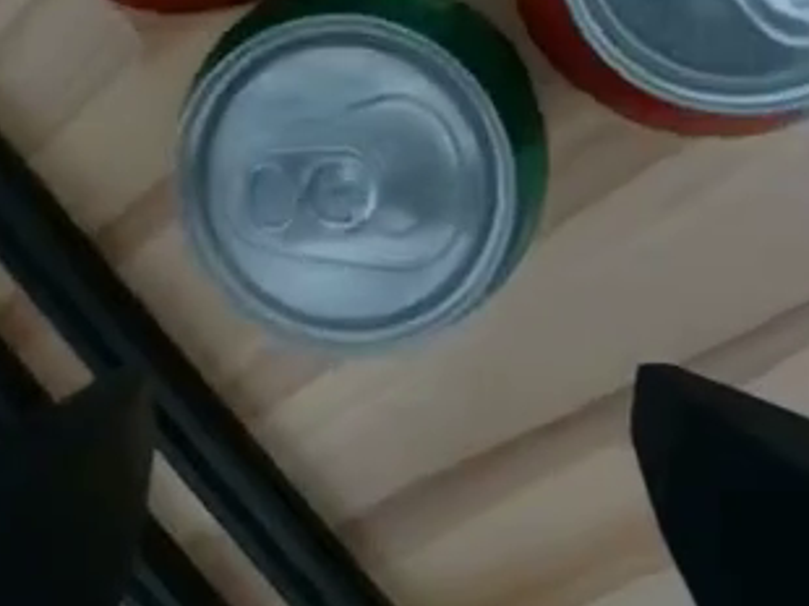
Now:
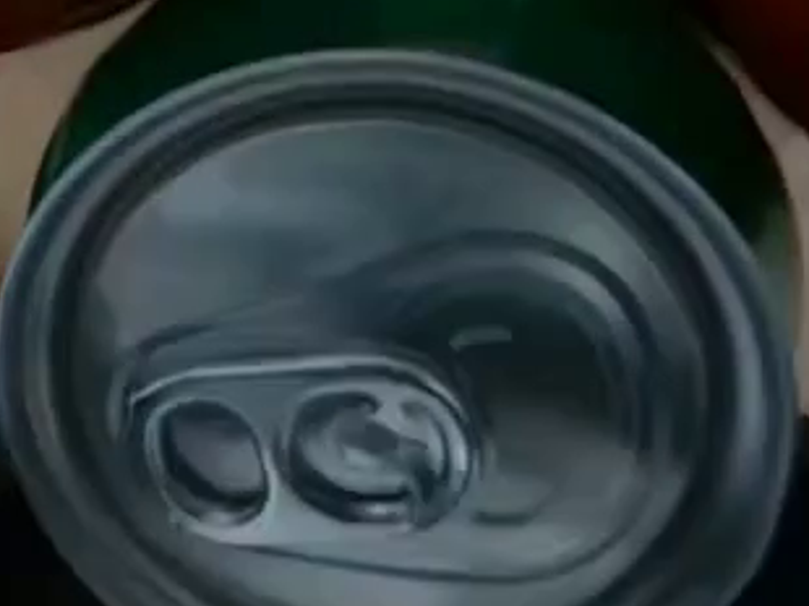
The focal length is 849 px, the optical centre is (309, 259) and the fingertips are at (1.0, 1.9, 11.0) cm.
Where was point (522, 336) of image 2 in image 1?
[404, 146]
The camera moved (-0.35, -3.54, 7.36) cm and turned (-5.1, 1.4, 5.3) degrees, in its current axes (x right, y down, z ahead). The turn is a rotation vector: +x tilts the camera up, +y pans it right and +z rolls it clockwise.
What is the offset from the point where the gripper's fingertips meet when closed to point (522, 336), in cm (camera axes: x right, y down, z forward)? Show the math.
In image 1: (404, 146)
Lens distortion: small
Without the rotation = (404, 146) rotated by (5.1, -1.4, -5.3) degrees = (370, 61)
Disparity in y = 61 - 336 = -275 px
Pixels from centre = 61 - 259 = -198 px
Depth = (focal length · move down - pixels from centre · move ahead) / disparity = (849 · (-3.54) - (-198) · 7.36) / (-275) = (-3005.46 - (-1457.28)) / (-275) = -1548.18 / (-275) = 5.6 cm
Right of the camera = (x - centre x) · depth / focal length = (522 - 309) · 5.6 / 849 = 1.4 cm
Down from the camera = (y - centre y) · depth / focal length = (336 - 259) · 5.6 / 849 = 0.5 cm
Offset = (right, down, depth) - fingertips = (1.4, 0.5, 5.6) - (1.0, 1.9, 11.0) = (0.4, -1.4, -5.4) cm
Between the fingers? no
